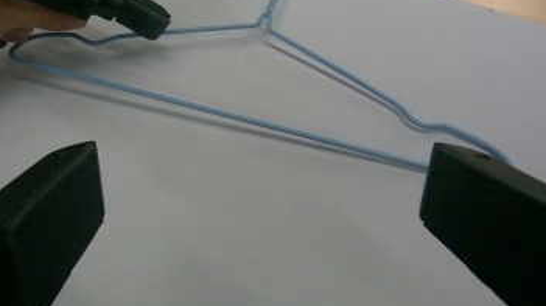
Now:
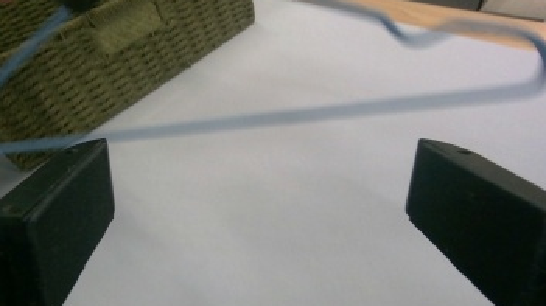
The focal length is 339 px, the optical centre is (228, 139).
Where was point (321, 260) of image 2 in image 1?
[170, 198]
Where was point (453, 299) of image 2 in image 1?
[292, 227]
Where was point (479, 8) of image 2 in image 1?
out of view
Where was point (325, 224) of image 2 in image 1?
[180, 160]
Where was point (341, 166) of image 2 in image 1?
[205, 98]
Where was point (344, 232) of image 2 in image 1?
[198, 167]
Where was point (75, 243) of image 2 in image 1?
on the gripper
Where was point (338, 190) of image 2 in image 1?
[198, 123]
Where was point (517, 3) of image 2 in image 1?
out of view
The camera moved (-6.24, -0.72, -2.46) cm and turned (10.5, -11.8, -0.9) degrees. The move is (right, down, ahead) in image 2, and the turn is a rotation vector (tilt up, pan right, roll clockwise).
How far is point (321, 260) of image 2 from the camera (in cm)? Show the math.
In image 1: (170, 198)
Lens distortion: small
Corrected for the turn = (170, 198) rotated by (-10.5, 11.8, 0.9) degrees = (238, 263)
Disparity in x = 238 - 321 = -83 px
Pixels from centre = 238 - 228 = 10 px
Depth = (focal length · move right - pixels from centre · move ahead) / disparity = (339 · (-6.24) - 10 · (-2.46)) / (-83) = (-2115.36 - (-24.6)) / (-83) = -2090.76 / (-83) = 25.2 cm
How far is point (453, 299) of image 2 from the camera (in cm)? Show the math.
In image 1: (292, 227)
Lens distortion: small
Corrected for the turn = (292, 227) rotated by (-10.5, 11.8, 0.9) degrees = (374, 308)
Disparity in x = 374 - 453 = -79 px
Pixels from centre = 374 - 228 = 146 px
Depth = (focal length · move right - pixels from centre · move ahead) / disparity = (339 · (-6.24) - 146 · (-2.46)) / (-79) = (-2115.36 - (-359.16)) / (-79) = -1756.2 / (-79) = 22.2 cm
